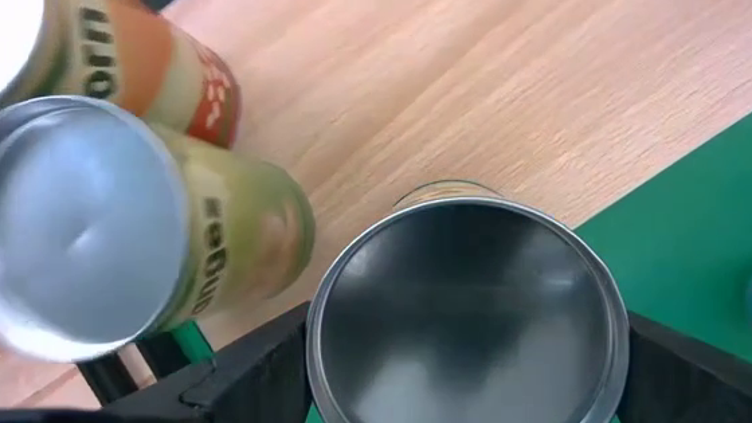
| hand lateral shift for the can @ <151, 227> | left by 0.08 m |
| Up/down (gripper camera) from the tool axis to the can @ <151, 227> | up |
